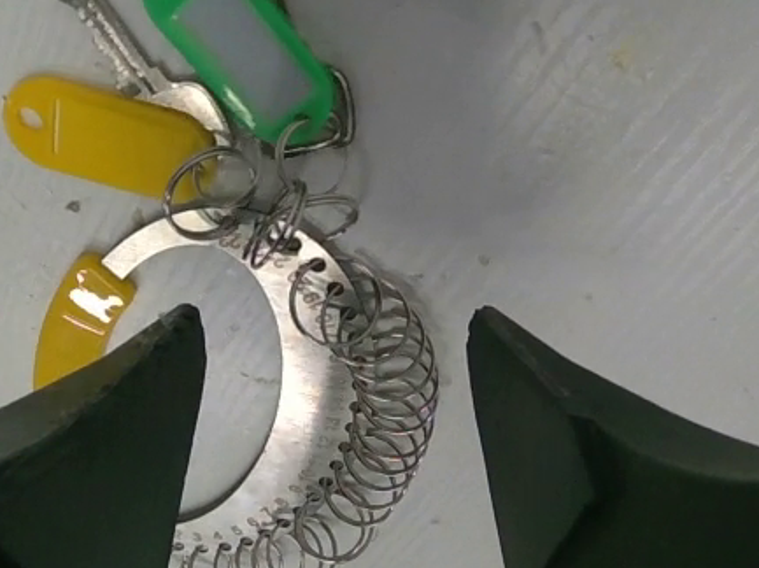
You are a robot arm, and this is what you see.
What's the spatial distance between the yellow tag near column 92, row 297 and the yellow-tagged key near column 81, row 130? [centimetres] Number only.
4.6
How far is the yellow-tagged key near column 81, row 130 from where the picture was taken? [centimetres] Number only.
15.3
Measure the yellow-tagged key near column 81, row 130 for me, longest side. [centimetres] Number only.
4.2
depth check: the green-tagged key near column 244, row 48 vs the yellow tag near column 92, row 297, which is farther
yellow tag
